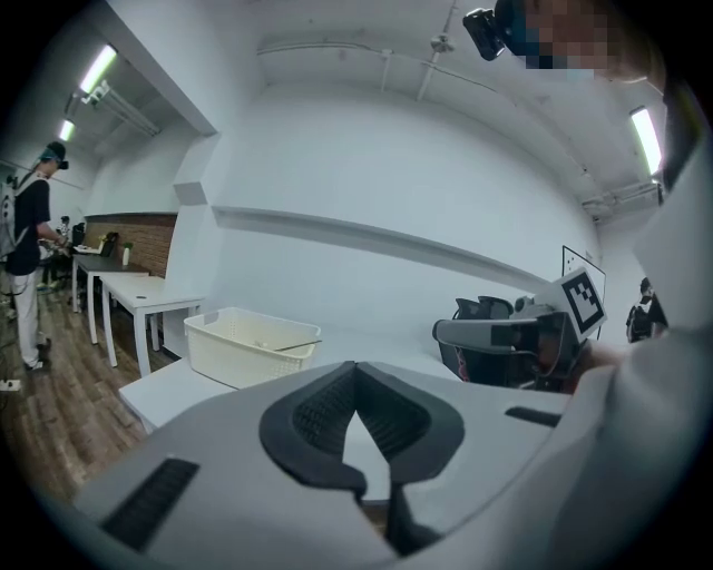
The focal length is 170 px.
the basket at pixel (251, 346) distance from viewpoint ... 324 millimeters.
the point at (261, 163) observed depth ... 1103 millimeters.
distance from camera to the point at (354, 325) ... 1279 millimeters.
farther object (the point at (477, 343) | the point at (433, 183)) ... The point at (433, 183).
